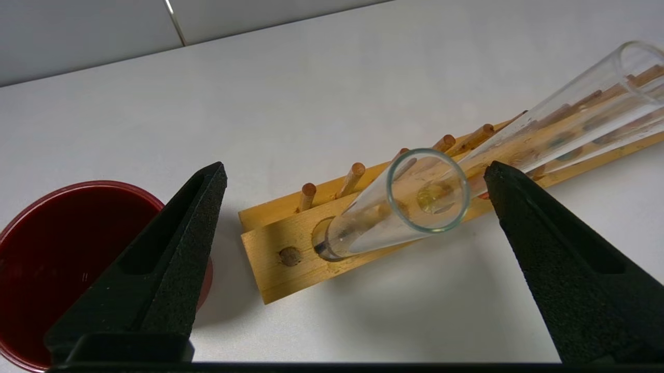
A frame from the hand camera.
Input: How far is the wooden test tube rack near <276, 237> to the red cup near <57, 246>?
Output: ~11.7 centimetres
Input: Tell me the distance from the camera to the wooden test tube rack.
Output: ~15.9 centimetres
